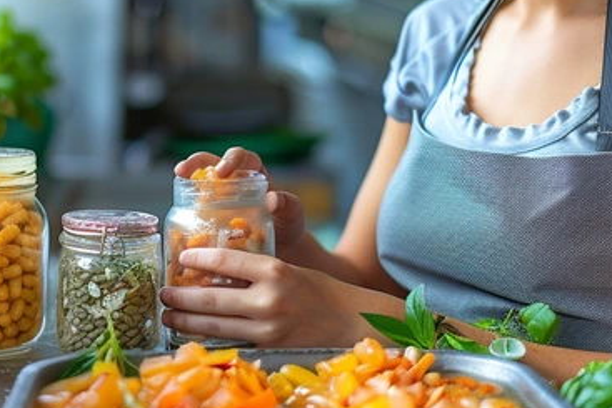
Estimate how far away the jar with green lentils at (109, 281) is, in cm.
116.5
